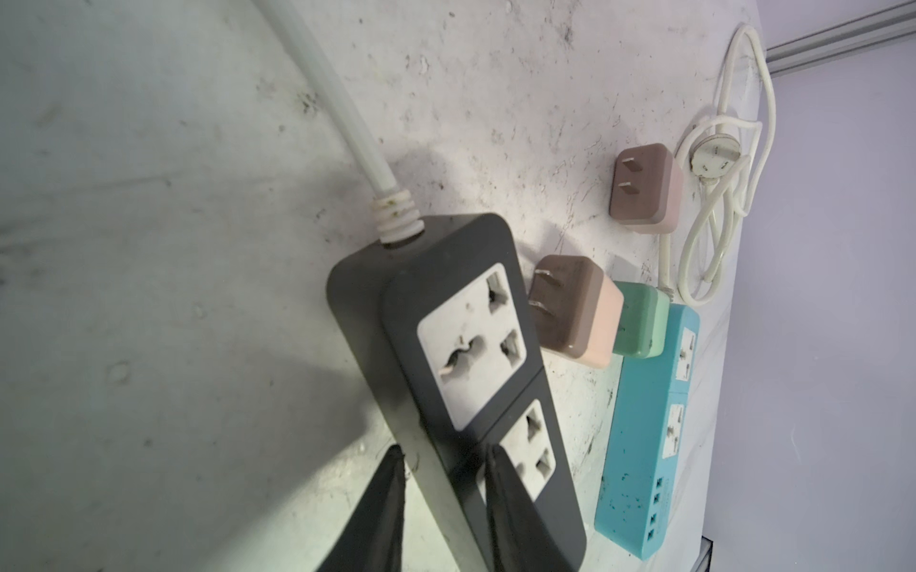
> Would moving the gripper rightward in the image take it from the black socket strip toward the green plug?
(1) yes
(2) no
1
> Is it untrue that the black socket strip is not left of the green plug?
(1) no
(2) yes
2
